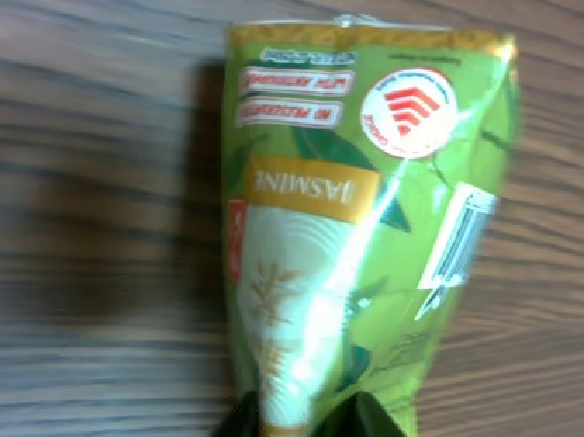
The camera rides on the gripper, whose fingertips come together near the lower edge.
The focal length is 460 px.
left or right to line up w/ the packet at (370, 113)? right
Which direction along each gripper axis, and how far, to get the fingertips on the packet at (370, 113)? 0.4 inches right, 2.4 inches up, 0.2 inches forward
